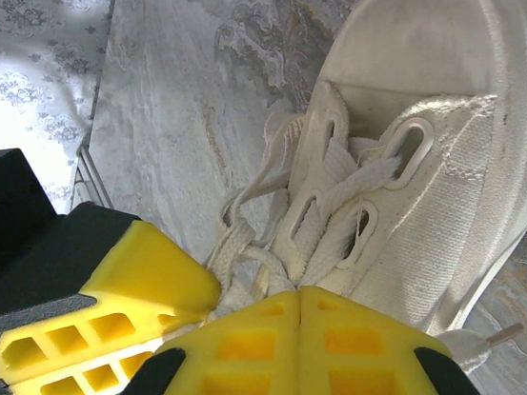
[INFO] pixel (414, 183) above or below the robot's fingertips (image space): above
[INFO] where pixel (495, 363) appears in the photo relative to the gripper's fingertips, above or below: below
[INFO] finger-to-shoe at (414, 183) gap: 50 millimetres
